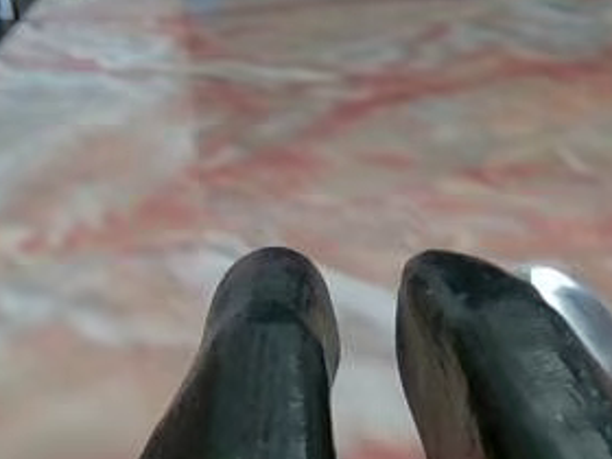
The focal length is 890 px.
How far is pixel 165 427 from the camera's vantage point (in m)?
0.07

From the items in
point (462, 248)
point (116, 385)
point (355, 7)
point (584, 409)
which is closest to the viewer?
point (584, 409)

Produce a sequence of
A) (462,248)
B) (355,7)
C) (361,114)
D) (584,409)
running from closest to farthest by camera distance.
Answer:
(584,409)
(462,248)
(361,114)
(355,7)

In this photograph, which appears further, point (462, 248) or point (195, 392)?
point (462, 248)

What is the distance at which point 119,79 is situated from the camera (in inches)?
22.57

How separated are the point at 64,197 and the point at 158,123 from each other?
0.348 feet

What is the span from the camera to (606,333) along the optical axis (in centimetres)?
27.5

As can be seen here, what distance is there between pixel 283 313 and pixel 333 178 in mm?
338

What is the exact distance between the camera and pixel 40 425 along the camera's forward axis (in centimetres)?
25.7

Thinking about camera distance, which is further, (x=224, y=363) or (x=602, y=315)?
(x=602, y=315)

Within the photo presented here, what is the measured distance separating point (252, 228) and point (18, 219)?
104mm

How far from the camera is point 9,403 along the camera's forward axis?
0.27 metres

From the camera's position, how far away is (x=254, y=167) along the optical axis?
43.1cm

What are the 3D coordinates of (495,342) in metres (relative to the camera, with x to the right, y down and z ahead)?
(0.016, 0.009, 0.074)

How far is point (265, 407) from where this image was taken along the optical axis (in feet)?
0.22

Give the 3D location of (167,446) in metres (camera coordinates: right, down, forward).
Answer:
(-0.011, 0.017, 0.068)

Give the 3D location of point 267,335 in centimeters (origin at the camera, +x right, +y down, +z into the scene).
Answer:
(-0.3, 0.9, 7.6)

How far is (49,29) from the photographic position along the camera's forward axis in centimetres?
71.3

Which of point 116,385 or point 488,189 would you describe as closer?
point 116,385

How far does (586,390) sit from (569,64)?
0.53m

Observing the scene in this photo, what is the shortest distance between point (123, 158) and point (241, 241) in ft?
0.38

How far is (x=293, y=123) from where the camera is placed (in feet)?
1.60
